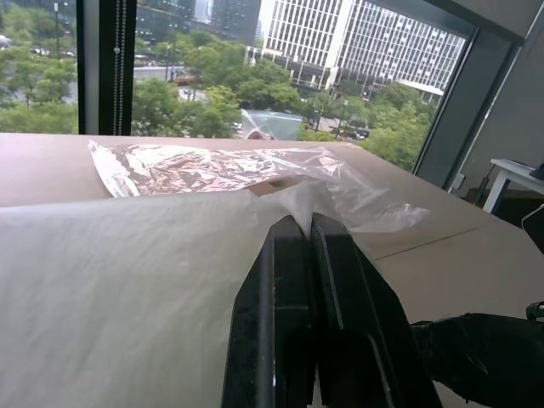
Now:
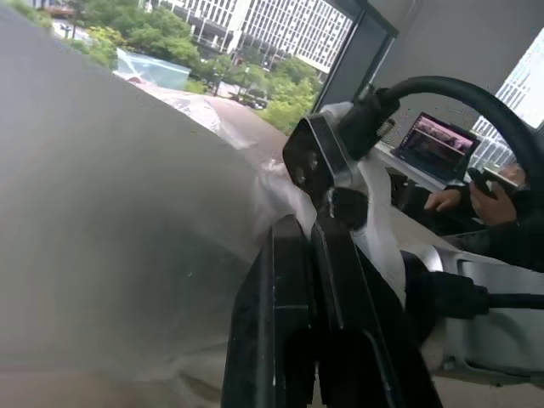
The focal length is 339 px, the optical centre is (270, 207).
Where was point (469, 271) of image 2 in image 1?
out of view
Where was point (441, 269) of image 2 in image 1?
out of view
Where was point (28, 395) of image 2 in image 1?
out of view
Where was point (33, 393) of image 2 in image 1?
out of view
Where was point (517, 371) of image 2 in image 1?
out of view
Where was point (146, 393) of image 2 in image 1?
out of view
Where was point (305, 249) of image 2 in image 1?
on the gripper
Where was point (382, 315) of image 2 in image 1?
on the gripper
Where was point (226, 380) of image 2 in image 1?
on the gripper
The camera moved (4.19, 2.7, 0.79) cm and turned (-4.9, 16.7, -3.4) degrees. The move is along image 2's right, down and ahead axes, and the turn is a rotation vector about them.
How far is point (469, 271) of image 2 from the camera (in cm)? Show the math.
In image 1: out of view, so can't triangulate
Estimated depth ≈ 16.4 cm
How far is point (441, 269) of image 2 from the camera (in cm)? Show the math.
In image 1: out of view, so can't triangulate
Estimated depth ≈ 16.5 cm
